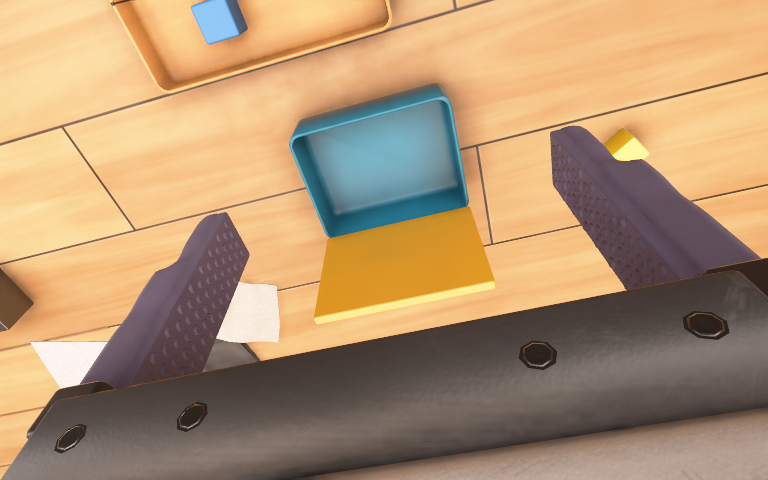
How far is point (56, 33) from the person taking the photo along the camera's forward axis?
14.29 inches

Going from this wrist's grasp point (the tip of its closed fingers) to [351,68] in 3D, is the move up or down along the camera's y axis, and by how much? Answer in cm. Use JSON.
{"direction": "up", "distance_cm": 13.4}

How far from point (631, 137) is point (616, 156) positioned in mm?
20

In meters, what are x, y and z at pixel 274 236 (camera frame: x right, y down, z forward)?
(-0.120, -0.004, 0.479)

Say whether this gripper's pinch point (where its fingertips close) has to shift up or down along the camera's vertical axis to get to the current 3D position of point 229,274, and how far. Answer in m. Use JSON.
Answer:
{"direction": "down", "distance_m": 0.026}

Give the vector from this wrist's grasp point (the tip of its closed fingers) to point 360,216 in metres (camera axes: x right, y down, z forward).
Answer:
(-0.025, -0.009, 0.293)

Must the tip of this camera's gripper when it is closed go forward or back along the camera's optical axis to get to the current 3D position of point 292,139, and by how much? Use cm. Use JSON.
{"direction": "forward", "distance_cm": 21.7}

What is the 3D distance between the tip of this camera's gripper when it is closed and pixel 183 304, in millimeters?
72

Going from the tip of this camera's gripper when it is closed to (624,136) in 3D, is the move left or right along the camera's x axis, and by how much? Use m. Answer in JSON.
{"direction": "right", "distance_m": 0.219}

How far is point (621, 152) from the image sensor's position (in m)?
0.398

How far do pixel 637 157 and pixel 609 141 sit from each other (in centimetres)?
2.9

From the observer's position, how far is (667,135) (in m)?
0.417

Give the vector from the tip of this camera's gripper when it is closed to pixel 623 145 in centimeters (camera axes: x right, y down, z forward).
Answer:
(21.5, -7.1, 24.4)

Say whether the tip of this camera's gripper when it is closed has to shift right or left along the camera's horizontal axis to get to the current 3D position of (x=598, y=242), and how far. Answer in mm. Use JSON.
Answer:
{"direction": "right", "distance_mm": 55}

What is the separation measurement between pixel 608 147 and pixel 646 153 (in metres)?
0.032

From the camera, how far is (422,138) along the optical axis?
413 millimetres

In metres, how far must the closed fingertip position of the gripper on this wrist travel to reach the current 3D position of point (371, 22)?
0.261

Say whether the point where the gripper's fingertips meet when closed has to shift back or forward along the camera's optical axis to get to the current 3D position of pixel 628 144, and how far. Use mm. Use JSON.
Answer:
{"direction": "forward", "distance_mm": 242}

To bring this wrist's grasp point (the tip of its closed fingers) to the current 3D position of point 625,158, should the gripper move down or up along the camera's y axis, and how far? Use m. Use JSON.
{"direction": "up", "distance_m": 0.060}

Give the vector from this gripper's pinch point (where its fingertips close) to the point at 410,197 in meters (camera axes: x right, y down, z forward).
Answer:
(0.026, -0.029, 0.295)
